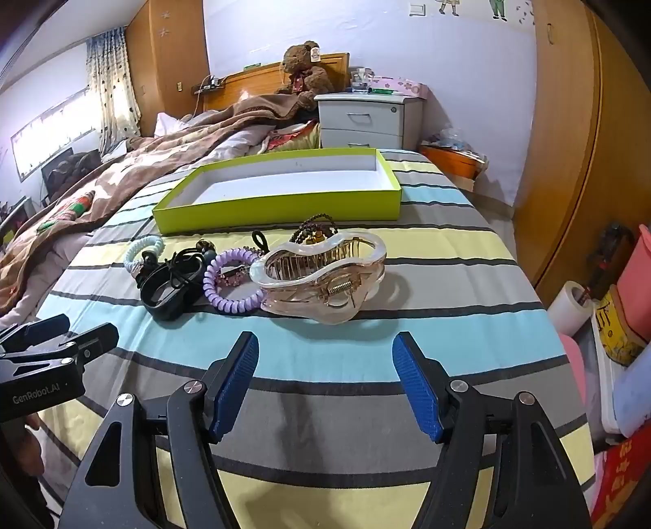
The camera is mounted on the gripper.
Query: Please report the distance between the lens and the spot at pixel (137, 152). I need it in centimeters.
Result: About 122.4 centimeters.
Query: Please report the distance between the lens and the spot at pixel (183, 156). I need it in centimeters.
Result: About 80.7 centimeters.
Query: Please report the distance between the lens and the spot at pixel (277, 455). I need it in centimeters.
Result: About 9.9 centimeters.
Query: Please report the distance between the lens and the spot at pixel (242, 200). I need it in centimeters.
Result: About 23.0 centimeters.
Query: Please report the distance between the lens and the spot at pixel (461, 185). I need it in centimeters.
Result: About 101.1 centimeters.
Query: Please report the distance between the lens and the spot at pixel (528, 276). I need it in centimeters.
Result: About 65.6 centimeters.
